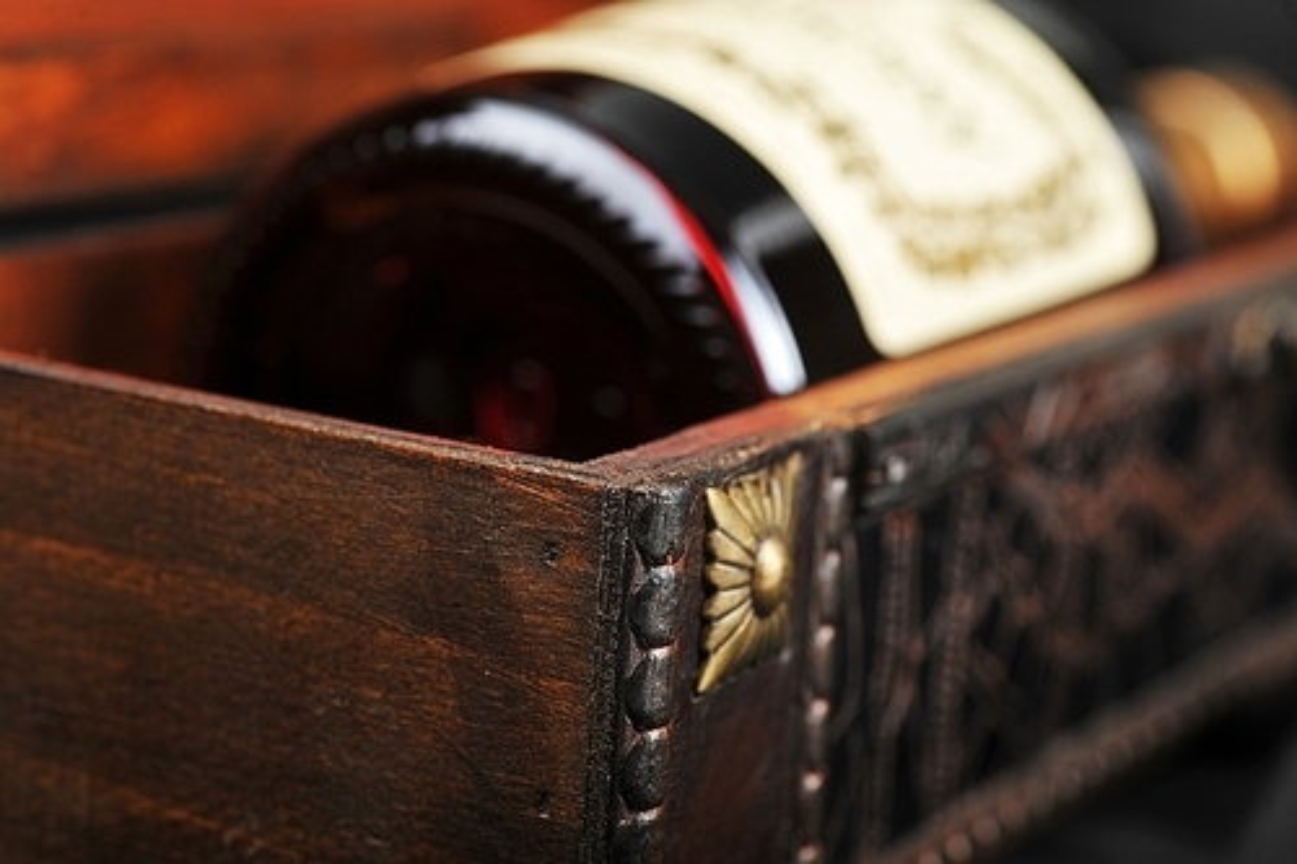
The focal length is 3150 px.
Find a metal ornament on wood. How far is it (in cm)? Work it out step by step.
Position in the image: (748, 569)
Edge pixels: (712, 688), (769, 468)
Apparent size = √((769 - 712)² + (688 - 468)²) = 227 px
True size ≈ 2.4 cm
Depth = focal length · true size / apparent size = 3150 · 2.4 / 227 = 33.3 cm
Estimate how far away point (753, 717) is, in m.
0.343
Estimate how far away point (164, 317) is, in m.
0.438
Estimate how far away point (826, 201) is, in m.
0.388
